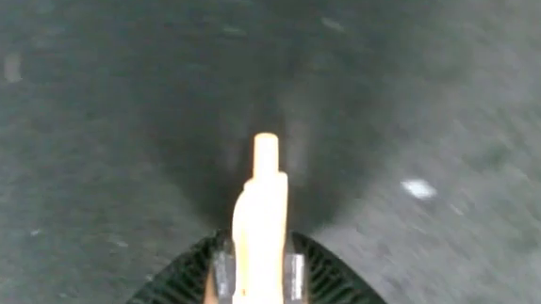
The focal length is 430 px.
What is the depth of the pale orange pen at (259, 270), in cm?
12.8
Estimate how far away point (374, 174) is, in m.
0.139
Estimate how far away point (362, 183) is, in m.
0.141
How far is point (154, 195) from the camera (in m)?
0.142
